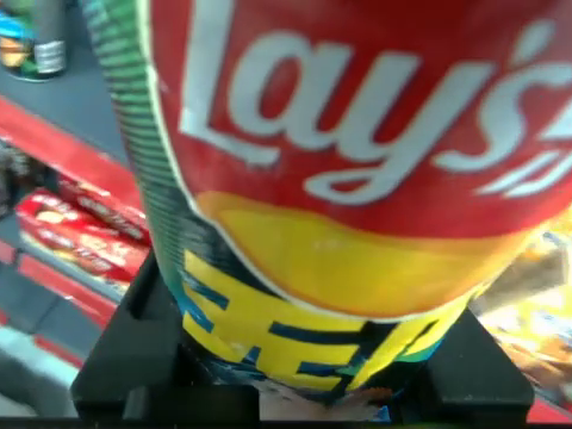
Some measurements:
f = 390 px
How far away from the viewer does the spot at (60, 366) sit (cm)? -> ~105.9 cm.
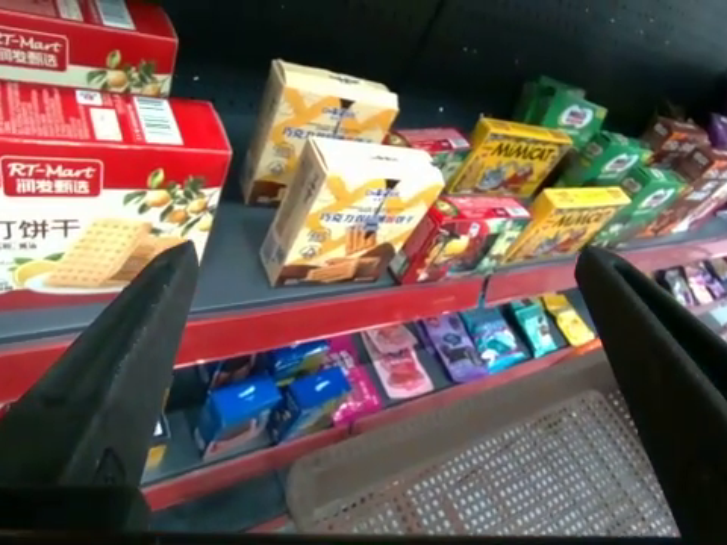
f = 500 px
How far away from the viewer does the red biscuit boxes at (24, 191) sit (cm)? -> ~27.3 cm.
